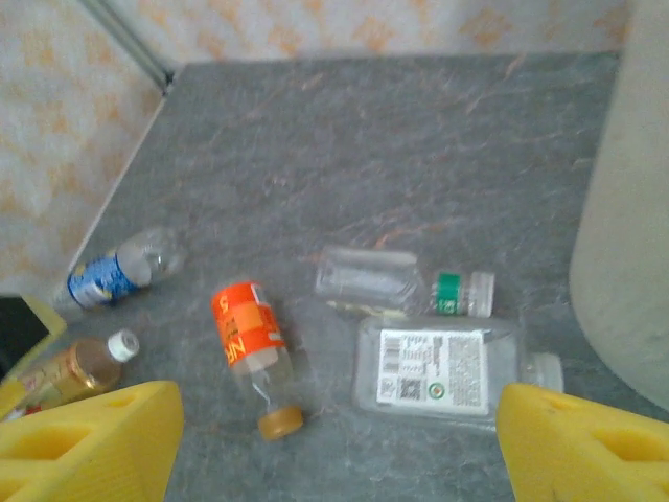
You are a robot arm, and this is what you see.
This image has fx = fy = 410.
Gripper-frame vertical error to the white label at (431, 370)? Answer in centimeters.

down 16.2 cm

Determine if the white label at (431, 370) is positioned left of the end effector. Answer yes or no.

no

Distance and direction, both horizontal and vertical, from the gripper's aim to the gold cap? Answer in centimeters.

left 5.0 cm; down 23.2 cm

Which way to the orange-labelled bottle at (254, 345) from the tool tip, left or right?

left

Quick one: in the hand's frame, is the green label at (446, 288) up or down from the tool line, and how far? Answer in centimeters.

down 11.7 cm

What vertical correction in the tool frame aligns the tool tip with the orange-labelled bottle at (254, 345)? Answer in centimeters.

down 18.1 cm

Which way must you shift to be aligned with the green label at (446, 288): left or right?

right

